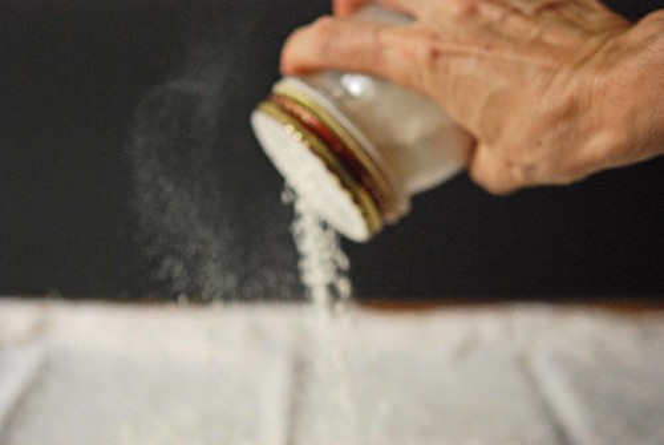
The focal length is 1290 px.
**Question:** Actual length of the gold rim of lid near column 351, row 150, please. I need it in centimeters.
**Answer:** 6.9

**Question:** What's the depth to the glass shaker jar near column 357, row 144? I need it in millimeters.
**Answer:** 506

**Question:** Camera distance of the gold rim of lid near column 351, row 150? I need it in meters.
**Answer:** 0.505

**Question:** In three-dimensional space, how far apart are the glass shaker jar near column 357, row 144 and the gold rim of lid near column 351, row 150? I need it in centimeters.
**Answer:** 0.4

